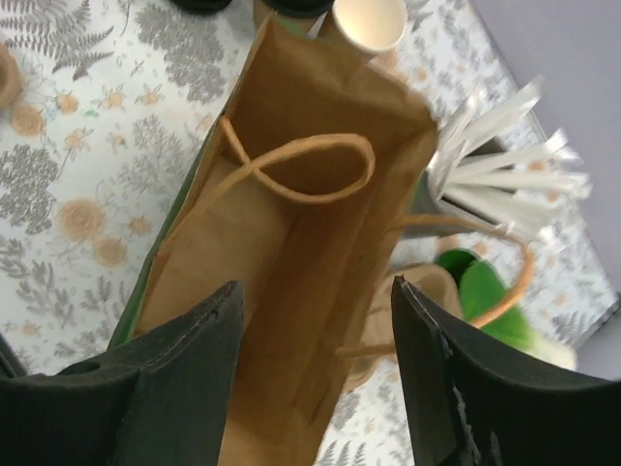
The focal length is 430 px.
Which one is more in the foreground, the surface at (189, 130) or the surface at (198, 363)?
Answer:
Should be the surface at (198, 363).
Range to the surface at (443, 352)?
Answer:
3.4 inches or so.
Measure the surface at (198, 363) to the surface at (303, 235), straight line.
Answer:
Close to 13.4 inches.
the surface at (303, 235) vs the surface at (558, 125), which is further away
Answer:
That's the surface at (558, 125).
